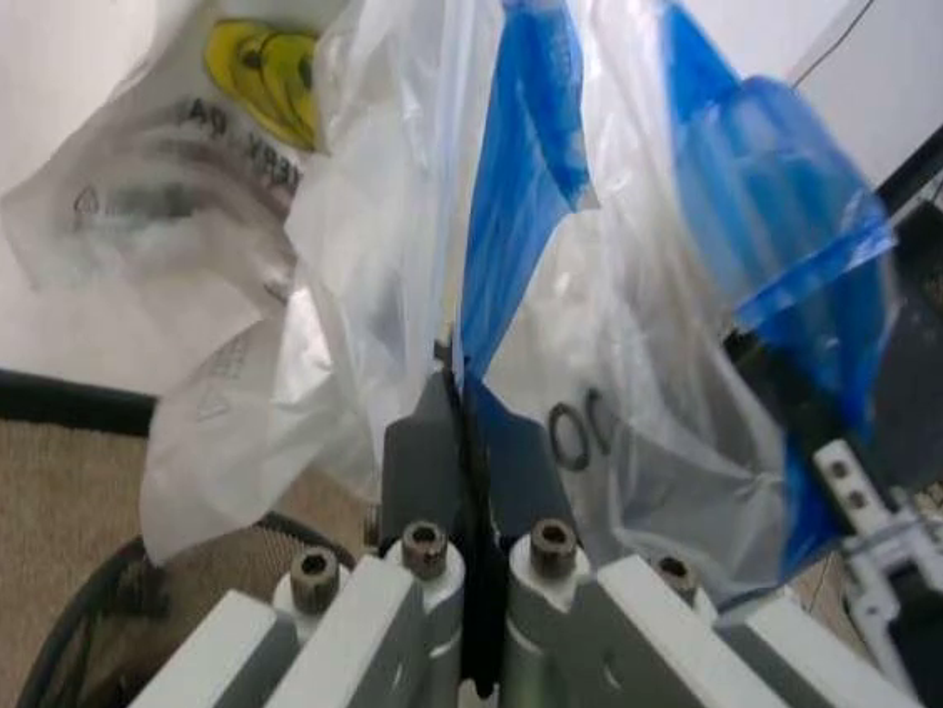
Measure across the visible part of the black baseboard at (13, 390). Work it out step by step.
Real size ≈ 4.3 cm
Edge pixels: (9, 418), (16, 372)
Size in the image = √((16 − 9)² + (418 − 372)²) = 47 px
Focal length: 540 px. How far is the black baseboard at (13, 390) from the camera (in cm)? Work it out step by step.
Depth = focal length × real size ÷ size in the image = 540 × 4.3 ÷ 47 = 49.4 cm
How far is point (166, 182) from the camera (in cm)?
43.1
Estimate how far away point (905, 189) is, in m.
1.141
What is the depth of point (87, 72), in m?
0.382
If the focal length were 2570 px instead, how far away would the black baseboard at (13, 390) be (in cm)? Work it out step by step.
Depth = focal length × real size ÷ size in the image = 2570 × 4.3 ÷ 47 = 235.1 cm
